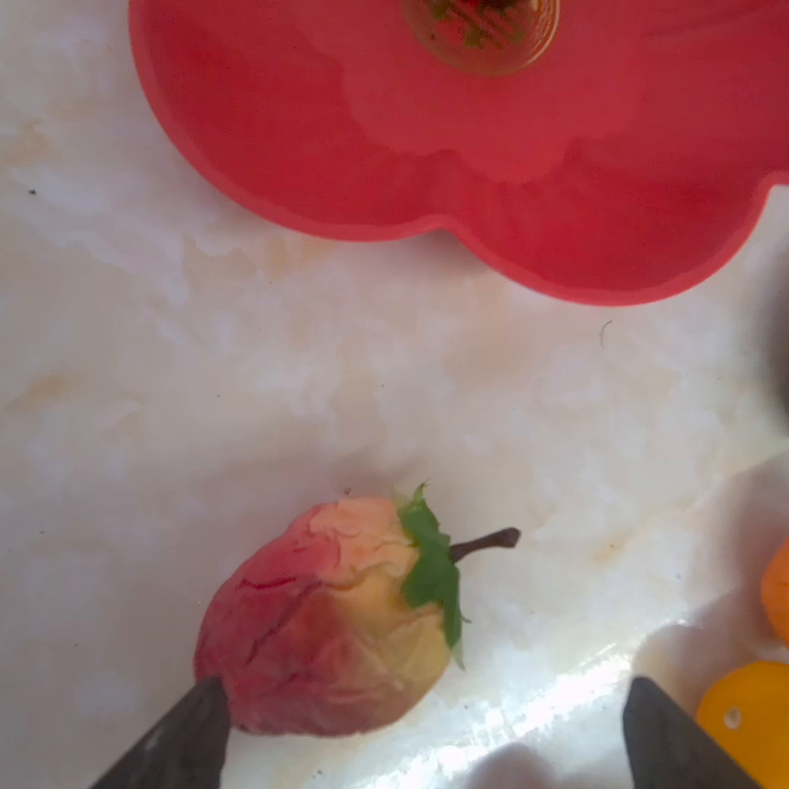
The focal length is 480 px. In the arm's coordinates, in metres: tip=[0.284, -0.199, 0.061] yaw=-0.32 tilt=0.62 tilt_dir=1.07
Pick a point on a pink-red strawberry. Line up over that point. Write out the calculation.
Pink-red strawberry: at (332, 633)
Going straight down, the gripper lands at: (411, 684)
Gap right in the image ~ -0.016 m
Gap up in the image ~ 0.011 m
Image right, in the arm's axes = (cos(yaw), sin(yaw)) = (cos(-0.32), sin(-0.32)) = (0.949, -0.315)
Image up, in the arm's axes = (-sin(yaw), cos(yaw)) = (0.315, 0.949)
Move = gap right * image right + gap up * image up = -0.016 * (0.949, -0.315) + 0.011 * (0.315, 0.949) = (-0.012, 0.015) m
Goal = tip + move = (0.284, -0.199) + (-0.012, 0.015) = (0.272, -0.184) m
Length of the move = sqrt((-0.012)**2 + 0.015**2) = 0.019 m
Lined up before the move (within 0.02 m)? 0.019 < 0.02, so yes
